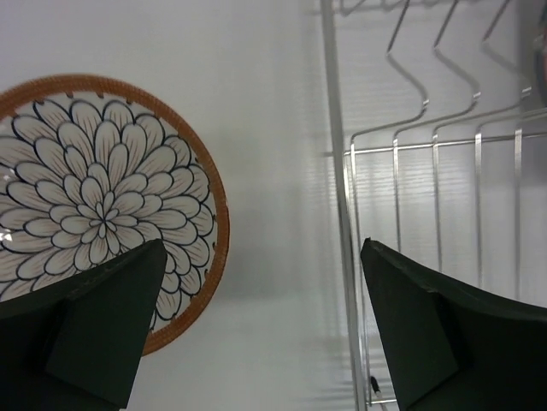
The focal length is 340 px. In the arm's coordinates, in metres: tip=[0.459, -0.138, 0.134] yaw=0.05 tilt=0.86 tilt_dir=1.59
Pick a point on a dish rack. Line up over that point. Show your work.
Dish rack: at (441, 181)
Where the gripper would land: (263, 227)
Offset right in the picture ~ 0.142 m
Offset up in the picture ~ 0.035 m
Picture right, in the arm's axes = (cos(yaw), sin(yaw)) = (cos(0.05), sin(0.05)) = (0.999, 0.050)
Picture up, in the arm's axes = (-sin(yaw), cos(yaw)) = (-0.050, 0.999)
Move = offset right * picture right + offset up * picture up = 0.142 * (0.999, 0.050) + 0.035 * (-0.050, 0.999) = (0.140, 0.042) m
New position = tip + move = (0.459, -0.138) + (0.140, 0.042) = (0.599, -0.096) m
Distance to move = sqrt(0.140**2 + 0.042**2) = 0.146 m
Lined up to begin with (within 0.02 m)? 0.146 >= 0.02, so no
